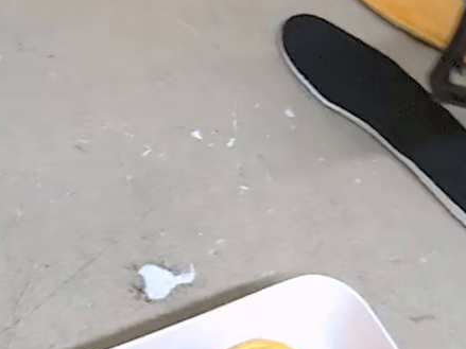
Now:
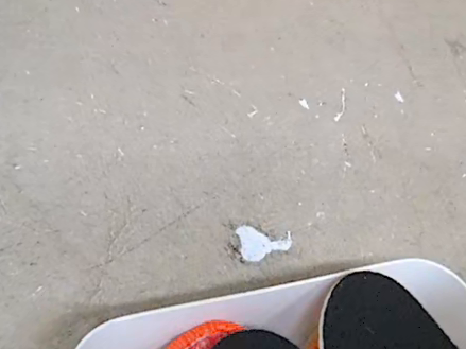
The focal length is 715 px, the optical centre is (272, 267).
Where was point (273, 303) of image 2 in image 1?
[176, 340]
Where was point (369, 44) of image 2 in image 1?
[256, 64]
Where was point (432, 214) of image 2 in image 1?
[329, 224]
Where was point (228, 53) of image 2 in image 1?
[117, 96]
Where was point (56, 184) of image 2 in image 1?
out of view
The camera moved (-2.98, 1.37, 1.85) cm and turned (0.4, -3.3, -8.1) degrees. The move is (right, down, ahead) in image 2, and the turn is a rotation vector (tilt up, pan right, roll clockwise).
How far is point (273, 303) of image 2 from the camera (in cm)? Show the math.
Same point in image 1: (176, 340)
Lens distortion: small, but non-square pixels can throw off triangulation
Estimated depth ≈ 30.6 cm
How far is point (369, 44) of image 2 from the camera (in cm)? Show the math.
Same point in image 1: (256, 64)
Lens distortion: small, but non-square pixels can throw off triangulation
Estimated depth ≈ 48.4 cm
